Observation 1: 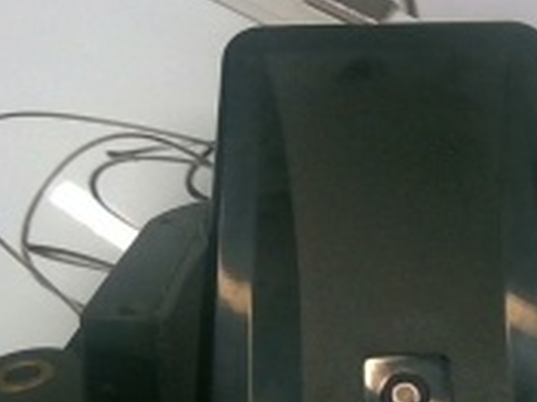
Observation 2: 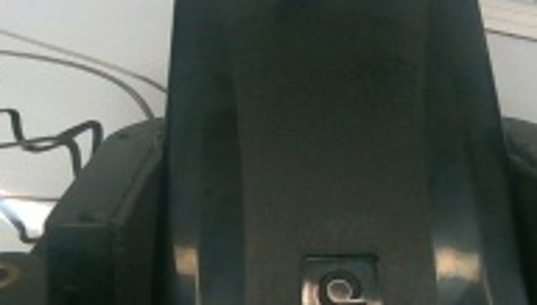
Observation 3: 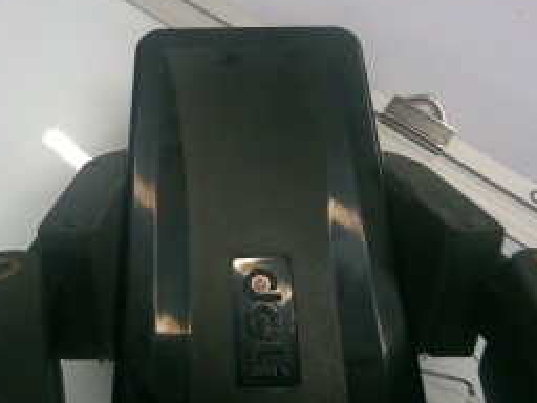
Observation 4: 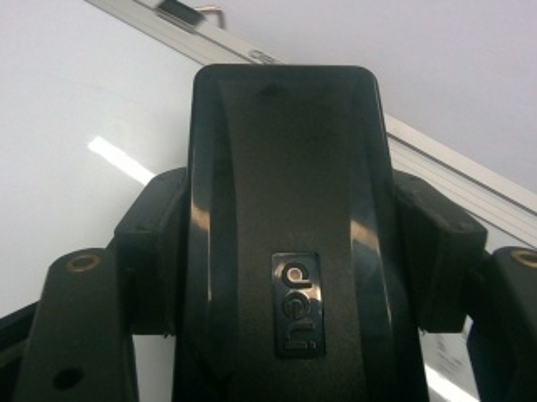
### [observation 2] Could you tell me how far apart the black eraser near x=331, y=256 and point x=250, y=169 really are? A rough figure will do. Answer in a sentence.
The direct distance between the black eraser near x=331, y=256 and point x=250, y=169 works out to 17 mm.

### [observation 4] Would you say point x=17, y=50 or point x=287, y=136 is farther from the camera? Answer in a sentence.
Checking point x=17, y=50 against point x=287, y=136, the farther from the camera turns out to be point x=17, y=50.

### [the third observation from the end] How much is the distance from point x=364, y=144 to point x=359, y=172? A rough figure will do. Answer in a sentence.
distance from point x=364, y=144 to point x=359, y=172 is roughly 4 mm

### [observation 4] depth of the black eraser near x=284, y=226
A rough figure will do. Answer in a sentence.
Looking through the camera, the black eraser near x=284, y=226 is about 78 mm away.

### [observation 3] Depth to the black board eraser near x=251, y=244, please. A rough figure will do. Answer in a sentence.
The camera sees the black board eraser near x=251, y=244 at a depth of 79 mm.

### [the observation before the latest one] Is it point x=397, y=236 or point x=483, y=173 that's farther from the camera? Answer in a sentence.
Looking at point x=397, y=236 and point x=483, y=173, the one further back is point x=483, y=173.

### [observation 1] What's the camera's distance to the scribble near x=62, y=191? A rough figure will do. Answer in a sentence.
The depth at the scribble near x=62, y=191 is 128 mm.

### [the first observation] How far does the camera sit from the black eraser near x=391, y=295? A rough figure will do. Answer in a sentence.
The black eraser near x=391, y=295 appears at a camera distance of 79 mm.

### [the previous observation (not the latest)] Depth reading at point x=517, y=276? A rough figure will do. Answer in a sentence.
From the look of it, point x=517, y=276 is 69 mm from the camera.

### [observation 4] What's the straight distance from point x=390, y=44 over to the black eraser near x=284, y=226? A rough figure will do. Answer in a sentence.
Point x=390, y=44 and the black eraser near x=284, y=226 sit about 117 mm from each other.

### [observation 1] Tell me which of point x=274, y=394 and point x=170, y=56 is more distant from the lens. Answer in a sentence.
Seen from the camera, of point x=274, y=394 and point x=170, y=56 the further one is point x=170, y=56.

